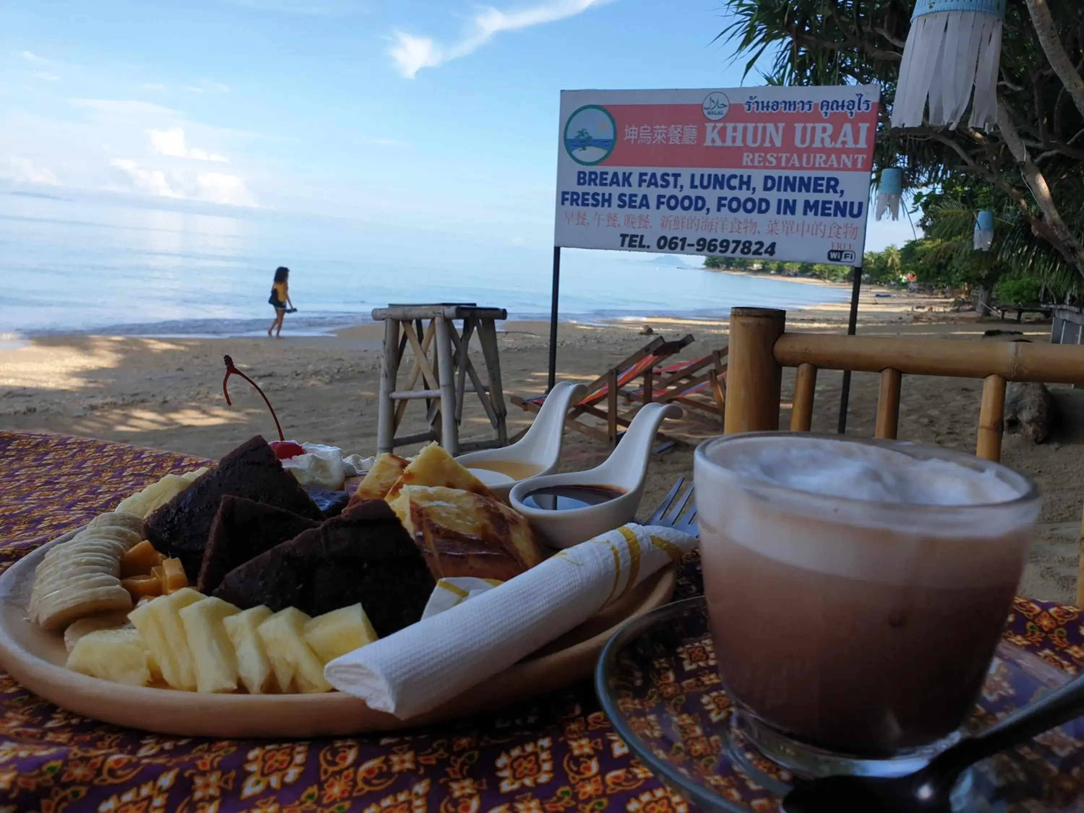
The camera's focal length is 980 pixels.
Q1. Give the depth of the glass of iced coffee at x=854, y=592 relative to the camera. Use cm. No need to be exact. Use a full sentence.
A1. The distance between the lens and the glass of iced coffee at x=854, y=592 is 25 cm.

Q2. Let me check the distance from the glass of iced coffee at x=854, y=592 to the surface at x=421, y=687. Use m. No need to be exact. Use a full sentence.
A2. In the real scene, the glass of iced coffee at x=854, y=592 and the surface at x=421, y=687 are separated by 0.13 m, point to point.

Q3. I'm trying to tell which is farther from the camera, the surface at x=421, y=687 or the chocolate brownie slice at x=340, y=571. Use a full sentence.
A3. Of the surface at x=421, y=687 and the chocolate brownie slice at x=340, y=571, the one sitting further away is the chocolate brownie slice at x=340, y=571.

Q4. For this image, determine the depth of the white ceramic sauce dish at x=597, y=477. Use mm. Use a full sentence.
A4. In this image, the depth of the white ceramic sauce dish at x=597, y=477 is roughly 521 mm.

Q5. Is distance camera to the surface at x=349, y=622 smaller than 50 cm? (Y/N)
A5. Y

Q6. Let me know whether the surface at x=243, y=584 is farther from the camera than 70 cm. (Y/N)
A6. N

